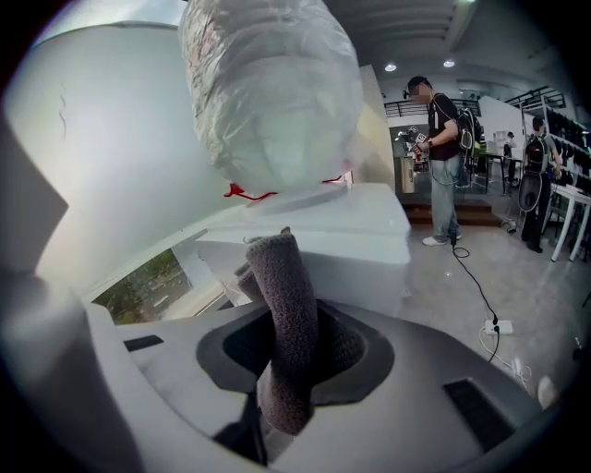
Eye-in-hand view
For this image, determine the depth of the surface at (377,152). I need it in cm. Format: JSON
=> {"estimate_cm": 108.4}
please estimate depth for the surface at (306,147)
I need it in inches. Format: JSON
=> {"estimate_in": 5.0}
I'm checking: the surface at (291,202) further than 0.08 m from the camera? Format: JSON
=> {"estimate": true}
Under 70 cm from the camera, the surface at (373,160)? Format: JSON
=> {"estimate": false}
